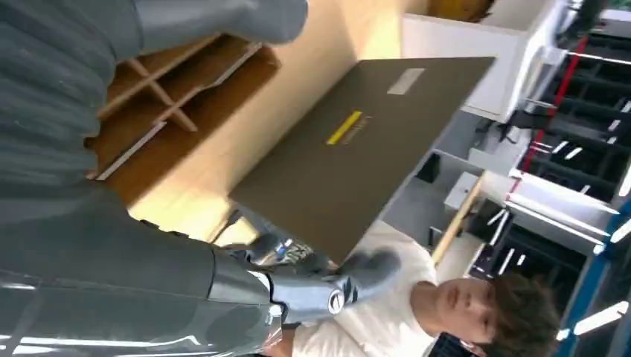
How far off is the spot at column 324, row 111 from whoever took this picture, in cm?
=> 54.2 cm
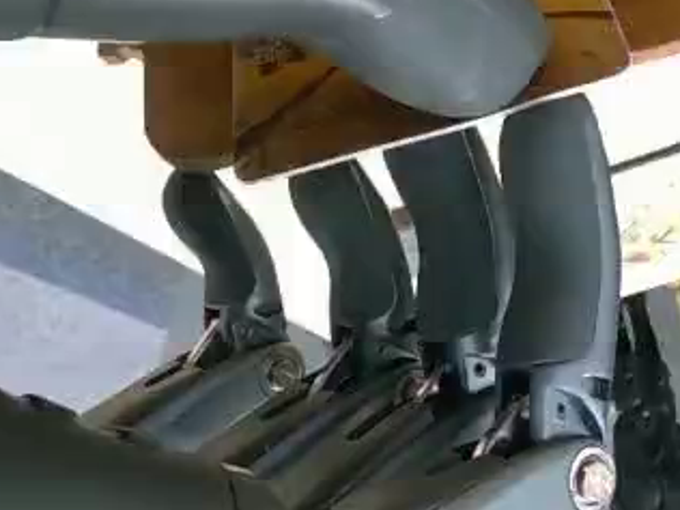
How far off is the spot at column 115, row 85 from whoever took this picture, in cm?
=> 32.2 cm
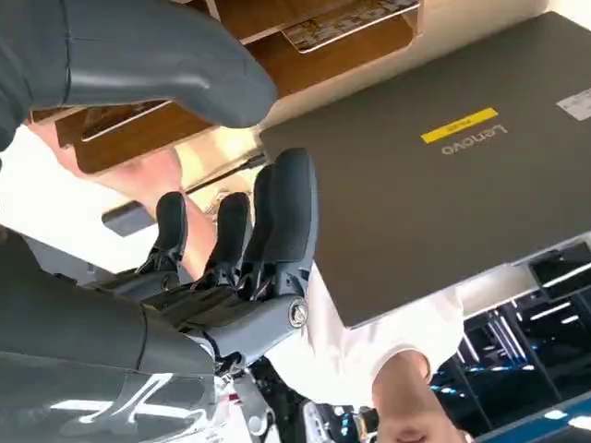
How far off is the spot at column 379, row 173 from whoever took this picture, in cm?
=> 38.0 cm
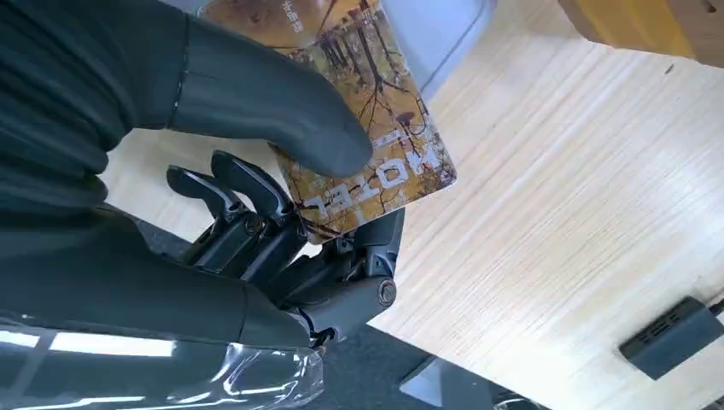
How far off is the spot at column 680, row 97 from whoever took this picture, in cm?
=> 19.5 cm
